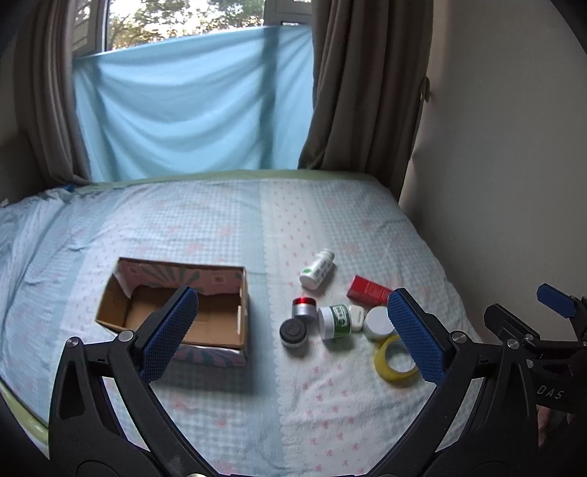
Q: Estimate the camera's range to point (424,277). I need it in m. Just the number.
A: 0.532
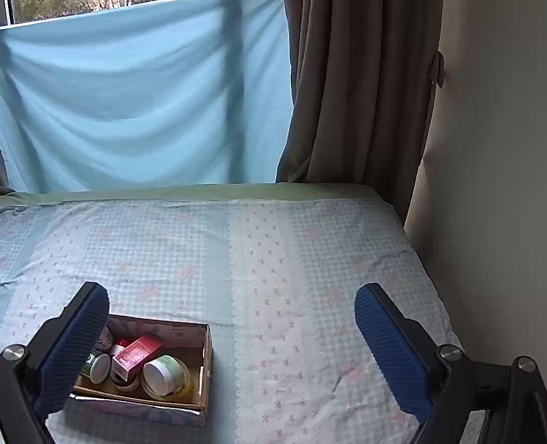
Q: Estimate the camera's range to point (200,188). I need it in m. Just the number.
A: 0.978
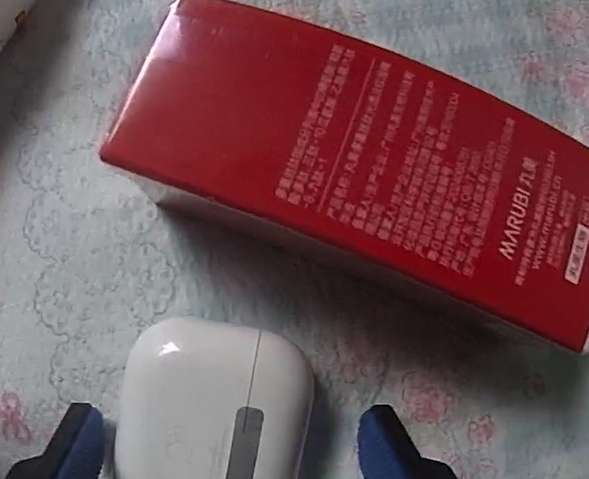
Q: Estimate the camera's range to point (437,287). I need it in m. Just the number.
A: 0.084
